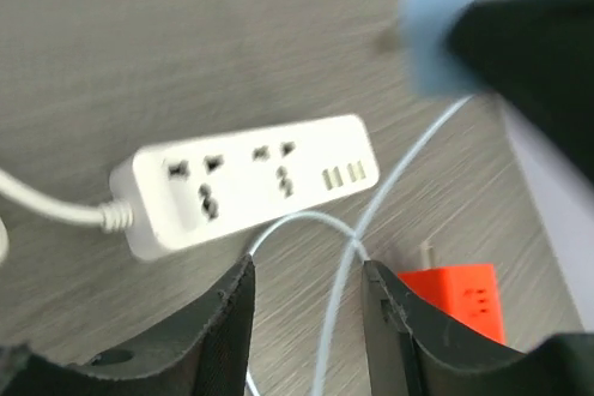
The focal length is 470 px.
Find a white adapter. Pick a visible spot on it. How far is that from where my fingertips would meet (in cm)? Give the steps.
Where the fingertips would meet: at (311, 269), depth ≈ 14.9 cm
White adapter: at (194, 191), depth ≈ 22.4 cm
Forward = object depth - fingertip depth = 22.4 - 14.9 = 7.5 cm
Right of the fingertips ≈ -5.7 cm
Down from the fingertips ≈ -2.8 cm
Total distance = √(forward² + right² + down²) = √(7.5² + (-5.7)² + (-2.8)²) = 9.8 cm
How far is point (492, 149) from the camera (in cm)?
48.9
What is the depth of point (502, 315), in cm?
43.5
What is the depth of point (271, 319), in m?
0.27
